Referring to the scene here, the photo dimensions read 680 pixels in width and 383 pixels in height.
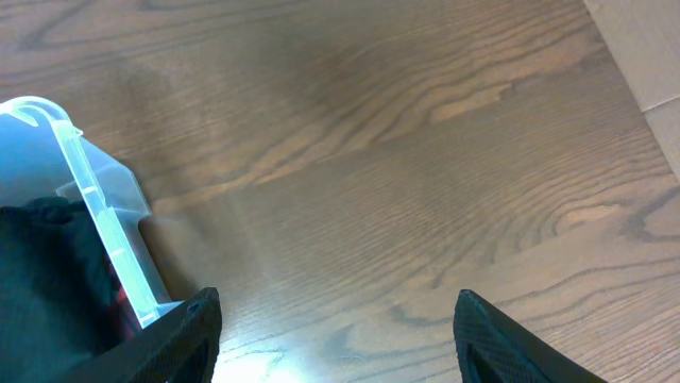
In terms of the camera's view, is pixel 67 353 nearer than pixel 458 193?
Yes

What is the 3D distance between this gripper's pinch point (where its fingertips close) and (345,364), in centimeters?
31.4

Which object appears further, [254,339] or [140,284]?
[254,339]

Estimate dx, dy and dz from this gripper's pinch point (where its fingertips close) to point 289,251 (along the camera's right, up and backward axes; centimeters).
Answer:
(-5.2, -3.4, -28.9)

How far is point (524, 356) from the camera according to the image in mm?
61

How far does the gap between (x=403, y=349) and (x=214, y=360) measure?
12.99 inches

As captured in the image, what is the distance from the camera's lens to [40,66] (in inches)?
15.57

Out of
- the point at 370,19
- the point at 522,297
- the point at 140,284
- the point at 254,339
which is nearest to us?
the point at 140,284

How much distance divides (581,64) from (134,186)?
57.2 centimetres

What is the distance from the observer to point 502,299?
0.39 meters

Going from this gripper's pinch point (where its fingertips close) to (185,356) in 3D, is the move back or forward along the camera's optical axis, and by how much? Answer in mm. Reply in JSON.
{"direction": "back", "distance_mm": 20}

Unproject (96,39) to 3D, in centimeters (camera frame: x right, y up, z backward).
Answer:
(-28.6, 17.8, -40.6)

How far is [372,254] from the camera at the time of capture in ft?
1.28

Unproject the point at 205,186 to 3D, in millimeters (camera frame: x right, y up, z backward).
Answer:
(-148, 4, -389)

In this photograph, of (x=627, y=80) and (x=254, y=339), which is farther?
(x=627, y=80)

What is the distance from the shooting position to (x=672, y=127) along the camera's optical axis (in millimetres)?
433

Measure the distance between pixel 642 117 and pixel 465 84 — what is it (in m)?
0.24

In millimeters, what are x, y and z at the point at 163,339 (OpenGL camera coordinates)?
(-33, -29, -65)

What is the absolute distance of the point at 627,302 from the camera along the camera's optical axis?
40.6cm

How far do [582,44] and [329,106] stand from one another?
356 millimetres

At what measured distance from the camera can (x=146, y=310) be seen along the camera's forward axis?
0.23 metres

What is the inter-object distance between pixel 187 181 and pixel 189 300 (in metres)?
0.34

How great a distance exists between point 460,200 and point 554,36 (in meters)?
0.27

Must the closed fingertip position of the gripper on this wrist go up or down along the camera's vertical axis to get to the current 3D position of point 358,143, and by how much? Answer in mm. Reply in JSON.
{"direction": "up", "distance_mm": 90}

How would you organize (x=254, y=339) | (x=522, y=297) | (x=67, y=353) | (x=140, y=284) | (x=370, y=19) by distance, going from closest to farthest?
1. (x=140, y=284)
2. (x=67, y=353)
3. (x=254, y=339)
4. (x=522, y=297)
5. (x=370, y=19)

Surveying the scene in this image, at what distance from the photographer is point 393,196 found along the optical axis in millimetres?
403

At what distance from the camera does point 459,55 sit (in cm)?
44.1
